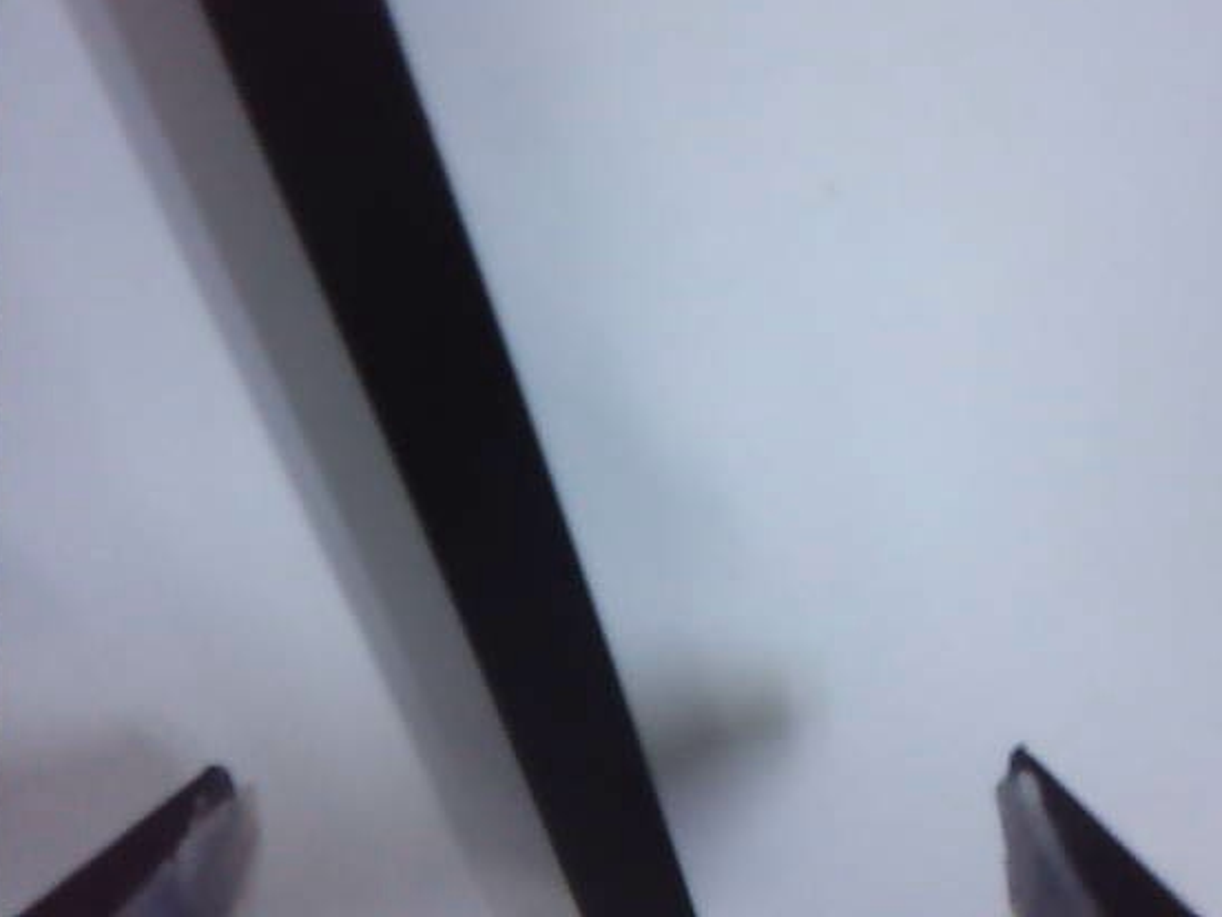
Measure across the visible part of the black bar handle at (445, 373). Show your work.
Actual size ≈ 1.4 cm
Opposite edges: (373, 403), (506, 348)
Size in pixels = √((506 - 373)² + (403 - 348)²) = 144 px
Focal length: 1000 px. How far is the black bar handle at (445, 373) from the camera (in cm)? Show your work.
Depth = focal length × actual size / size in pixels = 1000 × 1.4 / 144 = 9.7 cm
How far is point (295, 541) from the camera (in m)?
0.112
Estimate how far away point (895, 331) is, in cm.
11.9
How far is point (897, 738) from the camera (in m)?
0.143
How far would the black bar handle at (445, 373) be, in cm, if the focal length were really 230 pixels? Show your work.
Depth = focal length × actual size / size in pixels = 230 × 1.4 / 144 = 2.2 cm
